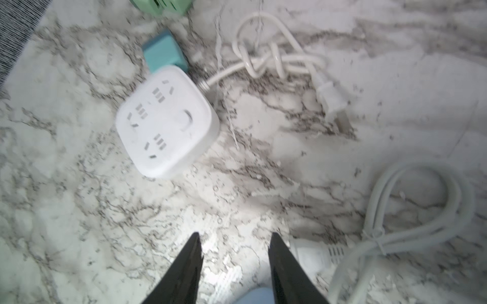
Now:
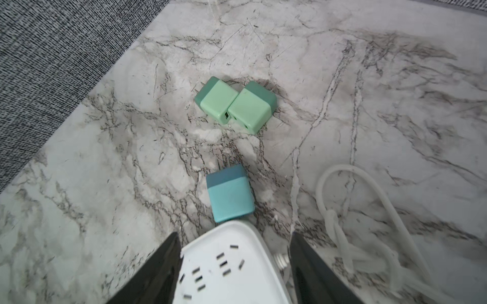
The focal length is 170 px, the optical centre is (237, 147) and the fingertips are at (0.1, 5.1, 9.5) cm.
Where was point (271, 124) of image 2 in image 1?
[197, 3]
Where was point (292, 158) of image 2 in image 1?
[214, 23]
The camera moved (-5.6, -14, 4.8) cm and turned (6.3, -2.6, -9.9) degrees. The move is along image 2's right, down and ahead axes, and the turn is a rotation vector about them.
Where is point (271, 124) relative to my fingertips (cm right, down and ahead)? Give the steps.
In image 1: (197, 3)
Lens distortion: small, but non-square pixels can throw off triangulation
Depth ≈ 21.1 cm
Right of the camera ≈ 4.2 cm
Down from the camera ≈ -2.7 cm
From the fingertips = (right, down, depth) - fingertips = (4.2, -2.7, 21.1) - (0.1, 5.1, 9.5) = (4.1, -7.8, 11.6) cm
Between the fingers? no
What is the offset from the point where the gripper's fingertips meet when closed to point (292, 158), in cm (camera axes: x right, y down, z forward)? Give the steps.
In image 1: (214, 23)
Lens distortion: small, but non-square pixels can throw off triangulation
Depth ≈ 19.2 cm
Right of the camera = (x - centre x) * depth / focal length = (292 - 237) * 19.2 / 170 = 6.2 cm
Down from the camera = (y - centre y) * depth / focal length = (158 - 147) * 19.2 / 170 = 1.2 cm
From the fingertips = (right, down, depth) - fingertips = (6.2, 1.2, 19.2) - (0.1, 5.1, 9.5) = (6.1, -3.9, 9.7) cm
Between the fingers? no
